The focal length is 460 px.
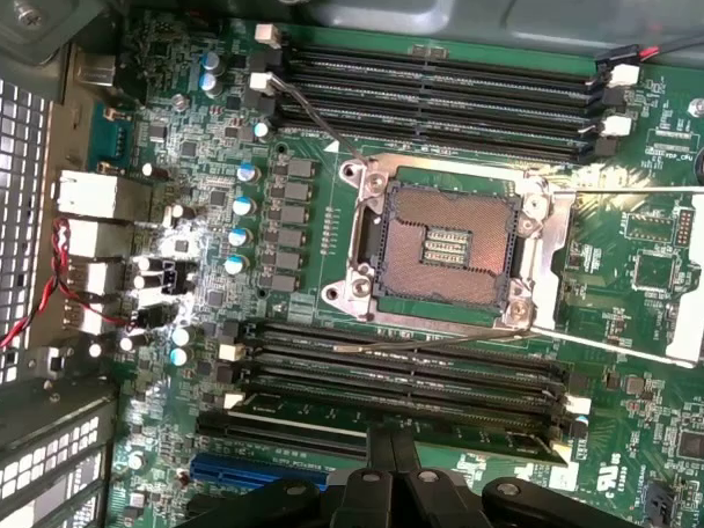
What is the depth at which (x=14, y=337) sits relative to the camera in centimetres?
17.6

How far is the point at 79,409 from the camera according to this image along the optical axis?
7.56 inches

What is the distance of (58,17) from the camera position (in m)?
0.153

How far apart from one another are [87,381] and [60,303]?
0.138 ft

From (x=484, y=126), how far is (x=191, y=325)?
16.1 cm

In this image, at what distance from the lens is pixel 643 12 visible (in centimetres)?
16.5

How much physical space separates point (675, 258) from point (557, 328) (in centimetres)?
5.9

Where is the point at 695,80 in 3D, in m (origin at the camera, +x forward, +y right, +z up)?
(0.195, 0.148, 0.079)

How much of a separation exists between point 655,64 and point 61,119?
251 mm

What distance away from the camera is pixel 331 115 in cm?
20.5

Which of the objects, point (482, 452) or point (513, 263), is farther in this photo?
point (513, 263)

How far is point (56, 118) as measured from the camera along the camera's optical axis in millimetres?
182

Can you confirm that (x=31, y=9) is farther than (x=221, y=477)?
No

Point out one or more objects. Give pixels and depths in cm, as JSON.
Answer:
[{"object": "ram", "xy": [496, 435], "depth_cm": 19.3}, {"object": "open CPU socket", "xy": [444, 243], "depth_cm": 20.3}]

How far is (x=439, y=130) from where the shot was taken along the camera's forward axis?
0.656 feet

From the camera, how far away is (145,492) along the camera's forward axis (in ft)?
0.710

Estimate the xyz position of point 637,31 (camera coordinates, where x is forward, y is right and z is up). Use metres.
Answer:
(0.177, 0.112, 0.091)
